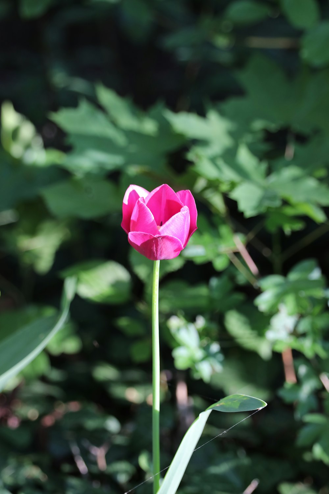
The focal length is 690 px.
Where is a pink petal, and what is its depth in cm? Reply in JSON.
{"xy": [155, 245], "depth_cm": 48.2}
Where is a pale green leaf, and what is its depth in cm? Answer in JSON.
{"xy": [82, 198], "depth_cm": 78.7}
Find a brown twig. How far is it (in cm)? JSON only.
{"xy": [272, 43], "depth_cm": 99.3}
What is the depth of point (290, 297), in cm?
63.8
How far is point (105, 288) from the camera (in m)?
0.760
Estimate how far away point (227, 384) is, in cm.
76.5
